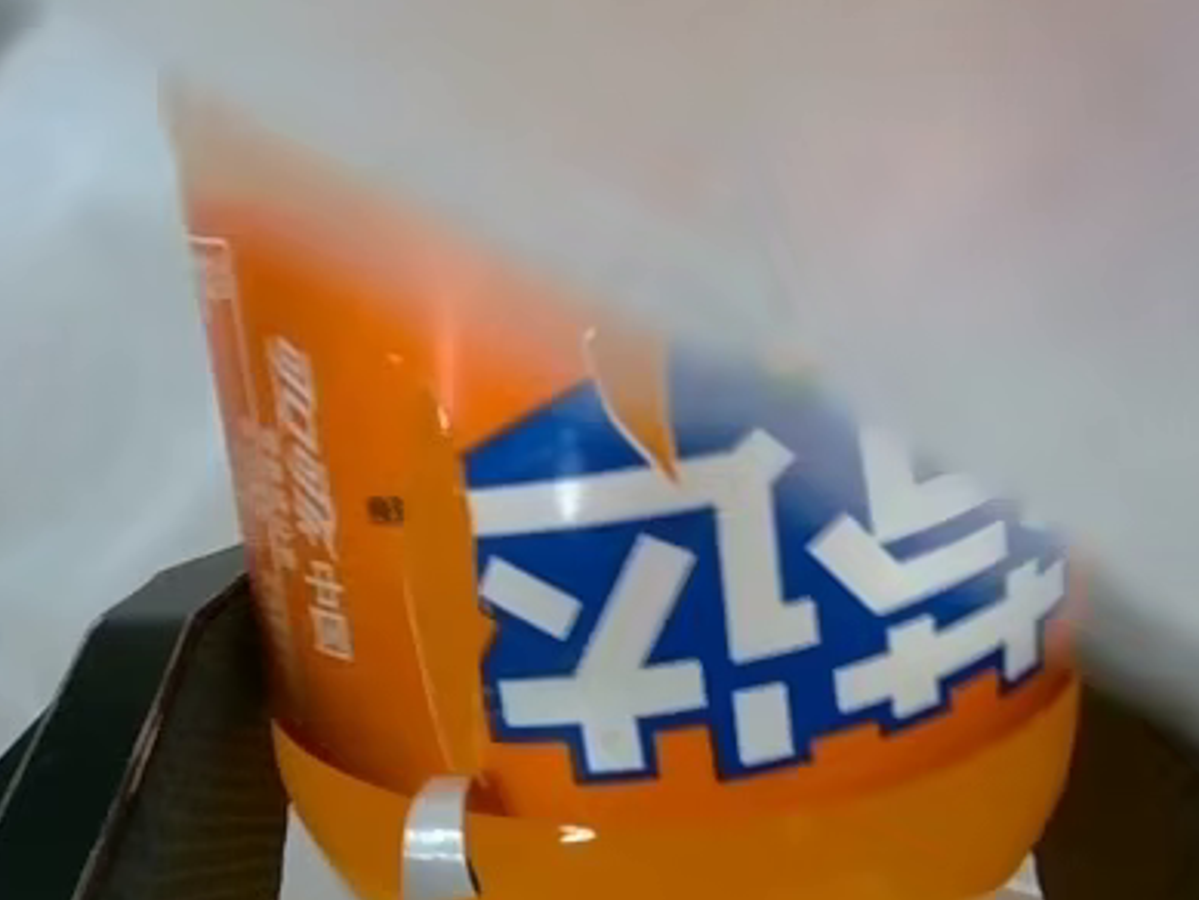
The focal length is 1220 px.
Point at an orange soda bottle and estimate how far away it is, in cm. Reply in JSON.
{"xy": [732, 658], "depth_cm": 6.6}
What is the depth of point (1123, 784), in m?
0.077
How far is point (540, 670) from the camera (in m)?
0.067
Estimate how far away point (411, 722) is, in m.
0.071
